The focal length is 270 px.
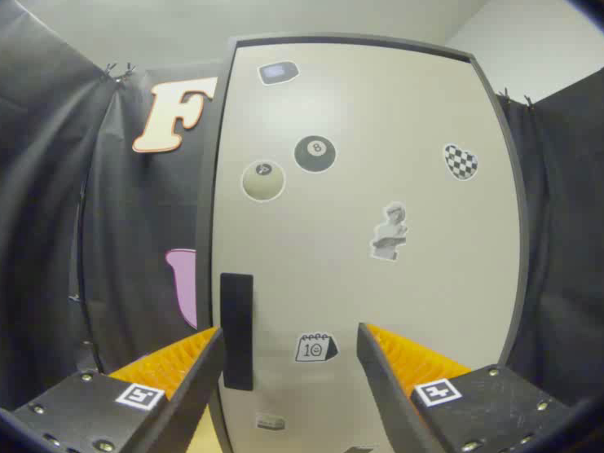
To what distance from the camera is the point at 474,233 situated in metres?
0.23

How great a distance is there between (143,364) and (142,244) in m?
0.64

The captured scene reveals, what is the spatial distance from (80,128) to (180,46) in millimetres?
584

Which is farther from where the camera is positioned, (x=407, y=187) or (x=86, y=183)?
(x=86, y=183)

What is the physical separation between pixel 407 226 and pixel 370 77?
7.66 inches

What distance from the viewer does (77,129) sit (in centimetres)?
54.2

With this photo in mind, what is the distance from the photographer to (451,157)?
0.780ft

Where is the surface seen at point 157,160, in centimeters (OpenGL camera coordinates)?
(-40.7, 21.3, -65.6)

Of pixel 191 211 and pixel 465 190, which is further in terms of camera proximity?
pixel 191 211

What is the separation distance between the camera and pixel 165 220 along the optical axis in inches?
25.18

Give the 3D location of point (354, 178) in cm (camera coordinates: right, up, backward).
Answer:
(4.8, 5.0, -23.6)

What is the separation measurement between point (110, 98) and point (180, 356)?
39.82 inches

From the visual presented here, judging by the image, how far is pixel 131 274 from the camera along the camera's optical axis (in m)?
0.60

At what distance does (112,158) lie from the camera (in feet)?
2.10

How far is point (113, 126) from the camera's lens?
25.73 inches

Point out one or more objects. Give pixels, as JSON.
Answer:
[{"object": "dark vertical handle", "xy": [235, 332]}]

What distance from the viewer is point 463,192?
0.766 ft

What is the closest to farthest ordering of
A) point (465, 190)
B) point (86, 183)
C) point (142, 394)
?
1. point (142, 394)
2. point (465, 190)
3. point (86, 183)
